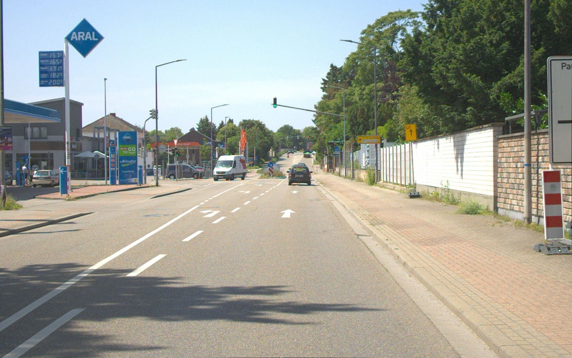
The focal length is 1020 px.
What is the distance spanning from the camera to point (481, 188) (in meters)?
28.9

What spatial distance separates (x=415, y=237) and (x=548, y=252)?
4.79 m

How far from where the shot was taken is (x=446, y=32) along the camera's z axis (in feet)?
104

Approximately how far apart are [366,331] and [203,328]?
1.49 meters

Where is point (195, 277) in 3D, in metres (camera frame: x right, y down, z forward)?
(-1.16, 1.33, 13.49)

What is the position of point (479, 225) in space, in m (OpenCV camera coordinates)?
(4.37, 1.10, 22.84)

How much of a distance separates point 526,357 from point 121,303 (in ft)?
15.6

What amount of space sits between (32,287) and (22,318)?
269 cm

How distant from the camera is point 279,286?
12.5m

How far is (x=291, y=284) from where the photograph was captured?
12794 millimetres

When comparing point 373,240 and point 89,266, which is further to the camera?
point 373,240

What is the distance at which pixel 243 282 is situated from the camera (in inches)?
506

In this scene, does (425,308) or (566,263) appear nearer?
(425,308)

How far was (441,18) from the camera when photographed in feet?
102

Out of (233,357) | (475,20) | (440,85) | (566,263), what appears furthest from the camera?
(440,85)

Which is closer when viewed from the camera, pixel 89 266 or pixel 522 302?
pixel 522 302

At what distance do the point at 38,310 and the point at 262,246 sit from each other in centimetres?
851

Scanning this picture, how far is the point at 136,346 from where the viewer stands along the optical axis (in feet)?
27.6

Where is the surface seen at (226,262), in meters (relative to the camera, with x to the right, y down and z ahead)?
(-0.87, 1.31, 15.54)

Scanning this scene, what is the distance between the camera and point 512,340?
8455 mm

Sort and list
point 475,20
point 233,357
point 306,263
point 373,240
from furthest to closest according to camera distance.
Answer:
1. point 475,20
2. point 373,240
3. point 306,263
4. point 233,357

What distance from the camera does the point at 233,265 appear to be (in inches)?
595

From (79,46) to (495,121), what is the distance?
3022cm
